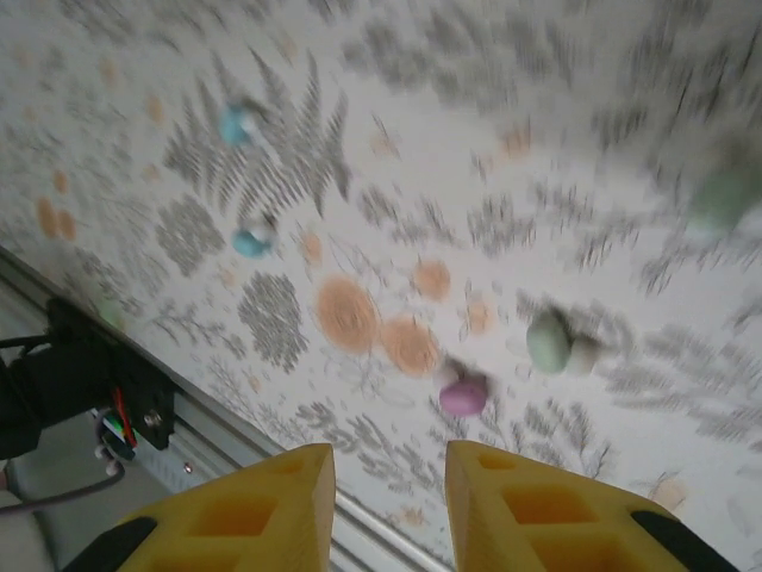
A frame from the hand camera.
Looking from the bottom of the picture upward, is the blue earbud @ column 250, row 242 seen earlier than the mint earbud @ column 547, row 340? no
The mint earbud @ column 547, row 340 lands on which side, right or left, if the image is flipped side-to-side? left
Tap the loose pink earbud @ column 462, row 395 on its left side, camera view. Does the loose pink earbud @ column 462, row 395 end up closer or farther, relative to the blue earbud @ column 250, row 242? farther
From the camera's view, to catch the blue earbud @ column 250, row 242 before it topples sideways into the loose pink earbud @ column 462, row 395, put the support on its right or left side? right
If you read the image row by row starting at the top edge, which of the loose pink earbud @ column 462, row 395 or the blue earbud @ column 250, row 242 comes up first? the blue earbud
